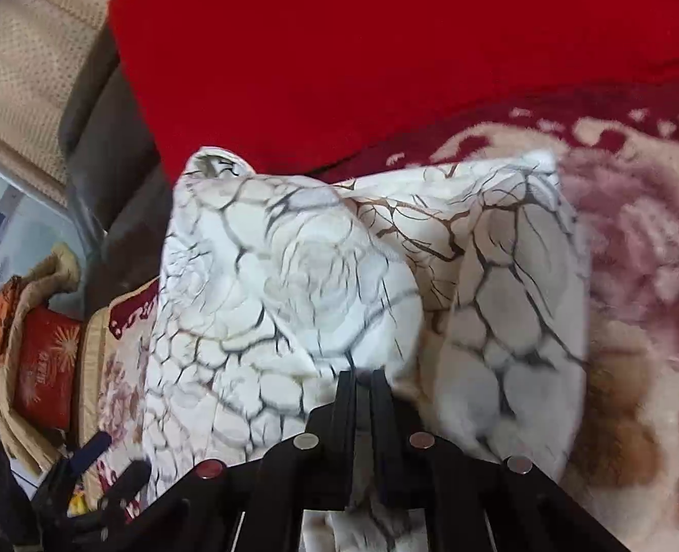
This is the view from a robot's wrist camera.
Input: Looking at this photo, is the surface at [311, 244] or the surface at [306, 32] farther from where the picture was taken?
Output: the surface at [306, 32]
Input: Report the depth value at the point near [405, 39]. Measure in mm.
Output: 232 mm
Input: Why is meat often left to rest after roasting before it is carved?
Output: Resting helps the meat hold on to more of its juices when it is cut.
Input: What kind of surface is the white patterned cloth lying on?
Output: The white patterned cloth is lying on a floral-patterned fabric surface.
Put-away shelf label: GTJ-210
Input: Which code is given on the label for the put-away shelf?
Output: GTJ-210
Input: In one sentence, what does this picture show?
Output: It shows a black gripper positioned at a crumpled white patterned cloth on a floral fabric surface, with a red cloth nearby.
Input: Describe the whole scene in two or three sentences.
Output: A white cloth with a dark, crackle-like pattern and faint rose shapes lies bunched up on a floral surface in maroon and cream. A plain red cloth sits beyond it, and a black gripper reaches in from the bottom of the view. Off to the left are a dark padded object and a red item inside a tan container or bag.
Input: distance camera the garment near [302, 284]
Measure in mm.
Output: 129 mm
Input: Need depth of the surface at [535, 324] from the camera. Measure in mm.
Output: 93 mm
